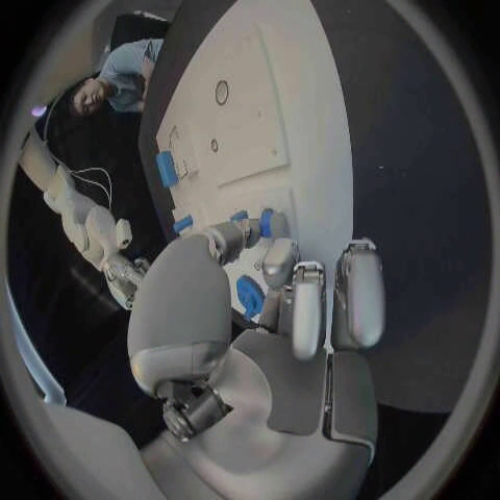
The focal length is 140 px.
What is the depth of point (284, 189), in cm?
12.4
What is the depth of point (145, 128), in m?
0.342
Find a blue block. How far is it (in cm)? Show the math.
Pixel: (164, 160)
Edges: (162, 152), (171, 185)
Size in pixels = sqrt((171 - 162)^2 + (185 - 152)^2) = 34 px
Real size: about 6.2 cm
Distance from the camera = focal length * real size / size in pixels = 140 * 6.2 / 34 = 25.5 cm
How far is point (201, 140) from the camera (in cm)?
16.6
